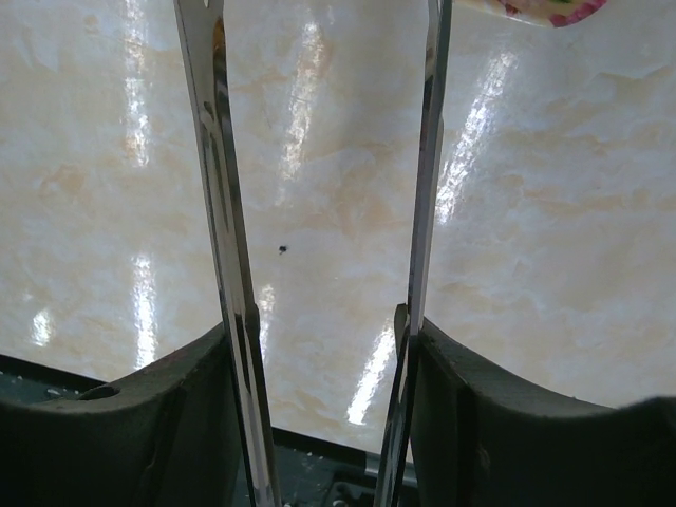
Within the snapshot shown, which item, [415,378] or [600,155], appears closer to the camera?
[415,378]

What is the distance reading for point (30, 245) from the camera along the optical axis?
0.267 metres

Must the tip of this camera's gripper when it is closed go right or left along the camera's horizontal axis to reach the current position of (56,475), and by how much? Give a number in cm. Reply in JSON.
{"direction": "left", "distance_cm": 2.7}

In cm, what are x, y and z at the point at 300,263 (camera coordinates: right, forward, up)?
(-2.2, 24.9, -0.4)

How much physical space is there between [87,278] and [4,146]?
0.091 meters

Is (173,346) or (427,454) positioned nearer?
(427,454)

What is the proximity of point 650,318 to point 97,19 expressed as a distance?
1.093 ft

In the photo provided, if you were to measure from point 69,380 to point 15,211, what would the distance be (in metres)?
0.157

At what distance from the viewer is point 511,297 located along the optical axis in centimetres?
24.4

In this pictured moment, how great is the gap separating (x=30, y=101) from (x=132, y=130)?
56 mm

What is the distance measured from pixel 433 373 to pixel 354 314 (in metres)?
0.171

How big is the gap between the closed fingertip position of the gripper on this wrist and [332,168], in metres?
0.094

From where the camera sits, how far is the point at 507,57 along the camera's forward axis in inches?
7.05

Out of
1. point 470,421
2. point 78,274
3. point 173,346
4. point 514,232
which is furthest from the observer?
point 173,346

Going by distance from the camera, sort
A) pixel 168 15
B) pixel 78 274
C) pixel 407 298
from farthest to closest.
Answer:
pixel 78 274 > pixel 407 298 > pixel 168 15

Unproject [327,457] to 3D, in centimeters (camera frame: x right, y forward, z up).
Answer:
(-0.8, 34.9, -17.0)

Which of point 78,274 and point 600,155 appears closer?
point 600,155

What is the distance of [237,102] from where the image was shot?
20.3cm

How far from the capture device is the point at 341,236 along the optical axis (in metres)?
0.236

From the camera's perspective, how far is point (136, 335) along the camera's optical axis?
30.0 cm

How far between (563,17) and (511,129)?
49 millimetres

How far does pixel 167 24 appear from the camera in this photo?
0.188 metres

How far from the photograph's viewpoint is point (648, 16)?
165 mm

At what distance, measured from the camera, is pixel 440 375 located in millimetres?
88

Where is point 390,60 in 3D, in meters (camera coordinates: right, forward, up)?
(0.024, 0.185, 0.088)

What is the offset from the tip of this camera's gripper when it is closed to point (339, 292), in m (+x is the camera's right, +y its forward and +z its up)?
(0.005, 0.108, -0.002)

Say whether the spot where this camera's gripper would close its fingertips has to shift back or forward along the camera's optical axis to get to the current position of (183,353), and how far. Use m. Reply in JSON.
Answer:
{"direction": "back", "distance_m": 0.053}
